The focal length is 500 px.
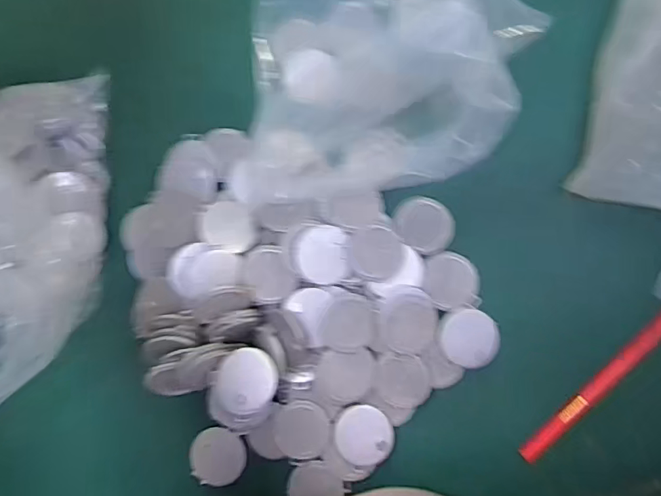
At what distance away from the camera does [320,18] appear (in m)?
0.36

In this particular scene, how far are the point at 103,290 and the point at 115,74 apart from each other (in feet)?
0.56

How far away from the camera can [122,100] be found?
1.325 ft

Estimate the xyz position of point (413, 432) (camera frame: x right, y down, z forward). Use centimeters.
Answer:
(6.2, 13.4, 37.6)

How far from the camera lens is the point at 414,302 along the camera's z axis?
35.1 centimetres

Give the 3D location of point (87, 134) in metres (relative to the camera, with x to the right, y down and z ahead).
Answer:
(-0.187, -0.089, 0.395)

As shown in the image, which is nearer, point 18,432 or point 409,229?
point 409,229

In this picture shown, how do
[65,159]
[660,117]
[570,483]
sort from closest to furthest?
1. [660,117]
2. [570,483]
3. [65,159]

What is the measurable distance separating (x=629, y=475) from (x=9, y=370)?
1.439 ft

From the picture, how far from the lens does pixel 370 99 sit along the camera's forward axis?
331 mm

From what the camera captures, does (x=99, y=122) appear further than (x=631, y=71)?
Yes

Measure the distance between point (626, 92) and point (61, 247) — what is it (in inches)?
16.27

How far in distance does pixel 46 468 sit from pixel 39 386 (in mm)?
65

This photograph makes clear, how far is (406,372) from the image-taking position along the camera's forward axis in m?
0.36

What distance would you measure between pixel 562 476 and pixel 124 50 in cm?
45.7

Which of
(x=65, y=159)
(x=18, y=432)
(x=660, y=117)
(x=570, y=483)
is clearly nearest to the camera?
(x=660, y=117)

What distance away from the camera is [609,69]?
0.32 metres

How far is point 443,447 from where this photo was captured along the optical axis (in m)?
0.37

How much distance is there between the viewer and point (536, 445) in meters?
0.35

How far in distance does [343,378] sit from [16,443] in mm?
281

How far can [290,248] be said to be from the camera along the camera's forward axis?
13.65 inches

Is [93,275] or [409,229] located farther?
[93,275]

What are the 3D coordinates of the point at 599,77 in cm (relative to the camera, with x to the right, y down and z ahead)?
(18.2, -11.6, 32.1)
